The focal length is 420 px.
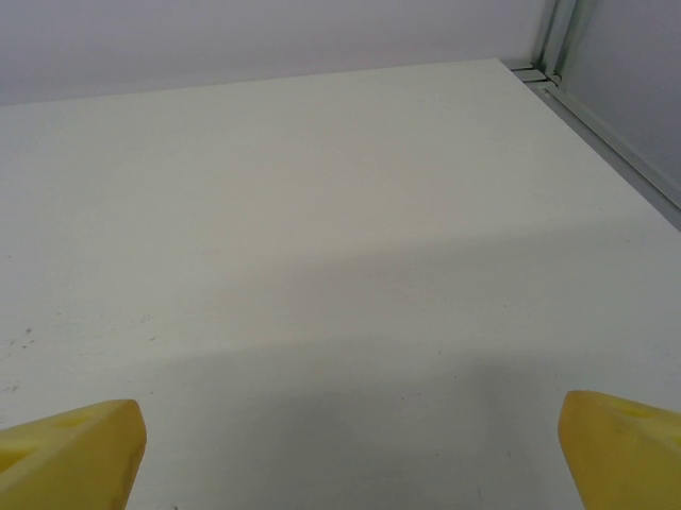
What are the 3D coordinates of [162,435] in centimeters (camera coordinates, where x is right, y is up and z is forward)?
(-7.1, -7.1, 16.2)

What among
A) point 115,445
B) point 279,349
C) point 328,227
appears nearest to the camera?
point 115,445

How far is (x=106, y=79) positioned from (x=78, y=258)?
0.753 feet

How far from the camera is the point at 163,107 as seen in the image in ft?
1.17

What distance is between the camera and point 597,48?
38.4 cm

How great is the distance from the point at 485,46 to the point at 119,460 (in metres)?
0.47

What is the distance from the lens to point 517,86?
0.37 meters

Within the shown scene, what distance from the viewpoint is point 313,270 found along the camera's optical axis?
0.721ft

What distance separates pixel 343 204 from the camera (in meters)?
0.26

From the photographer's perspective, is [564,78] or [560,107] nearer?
[560,107]

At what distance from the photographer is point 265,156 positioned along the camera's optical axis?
0.30 metres

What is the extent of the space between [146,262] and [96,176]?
10.4 centimetres

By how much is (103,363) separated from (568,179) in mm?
284

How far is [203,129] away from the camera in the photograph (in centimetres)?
32.7

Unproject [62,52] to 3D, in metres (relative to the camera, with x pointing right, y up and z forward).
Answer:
(-0.247, 0.179, 0.362)

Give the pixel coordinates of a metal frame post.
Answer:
(559, 43)

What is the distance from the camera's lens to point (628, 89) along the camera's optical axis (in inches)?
14.29

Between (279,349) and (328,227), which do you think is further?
(328,227)
